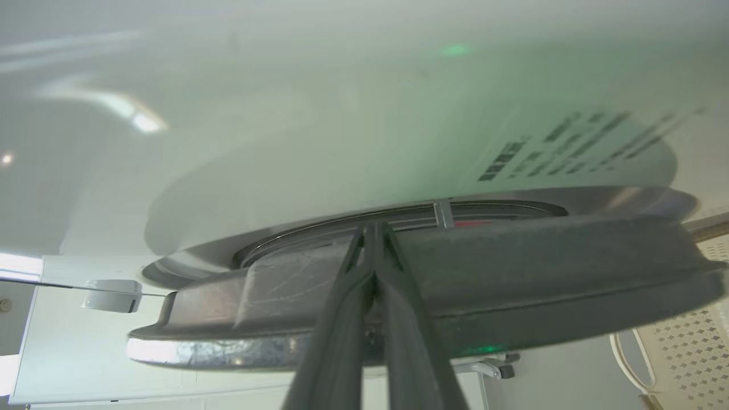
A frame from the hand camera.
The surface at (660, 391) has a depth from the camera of 14.0 in.
